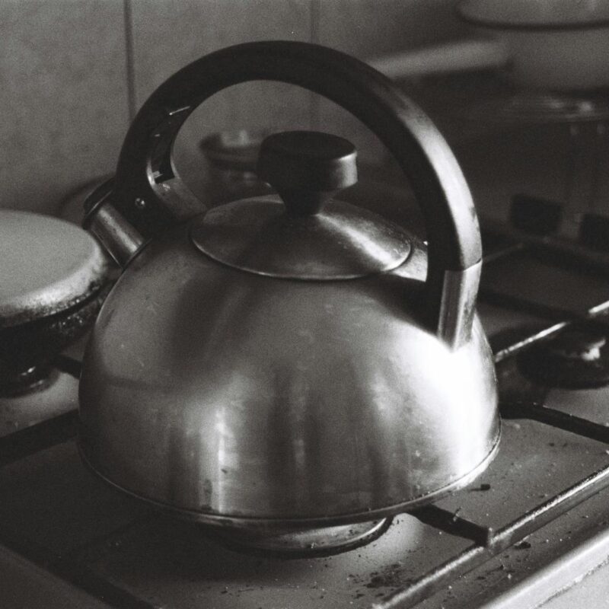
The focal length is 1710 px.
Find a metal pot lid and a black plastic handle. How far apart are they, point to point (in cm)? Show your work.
Metal pot lid: at (300, 240), depth ≈ 84.2 cm
Black plastic handle: at (361, 99), depth ≈ 80.4 cm
Gap across the image ≈ 7.1 cm
Depth gap = 84.2 - 80.4 = 3.8 cm
Total distance = √(gap across the image² + depth gap²) = √(7.1² + 3.8²) = 8.1 cm
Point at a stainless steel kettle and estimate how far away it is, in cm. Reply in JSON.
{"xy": [289, 320], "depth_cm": 81.5}
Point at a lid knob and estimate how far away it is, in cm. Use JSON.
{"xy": [307, 168], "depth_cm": 82.4}
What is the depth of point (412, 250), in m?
0.873
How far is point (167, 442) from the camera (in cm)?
82.0
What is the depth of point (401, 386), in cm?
82.0
